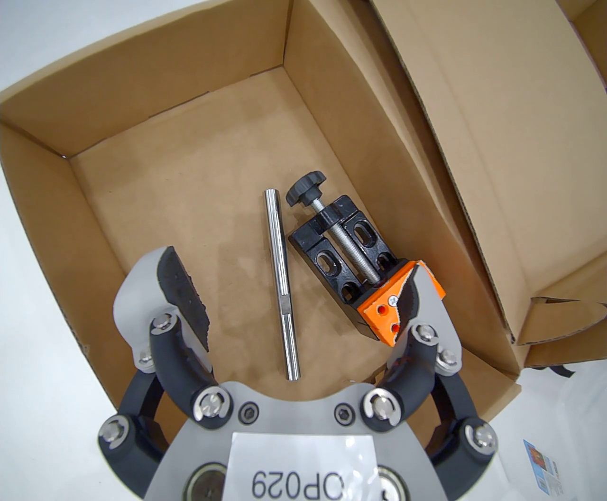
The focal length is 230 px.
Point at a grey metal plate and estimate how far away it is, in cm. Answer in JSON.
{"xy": [294, 419], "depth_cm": 5.7}
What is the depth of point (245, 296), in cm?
18.2
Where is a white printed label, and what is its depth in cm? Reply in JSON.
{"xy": [297, 469], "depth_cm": 4.7}
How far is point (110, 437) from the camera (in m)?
0.061
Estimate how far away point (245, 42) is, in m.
0.167
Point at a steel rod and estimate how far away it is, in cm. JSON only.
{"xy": [279, 261], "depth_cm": 17.9}
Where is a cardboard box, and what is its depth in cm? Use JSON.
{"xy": [166, 94], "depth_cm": 17.0}
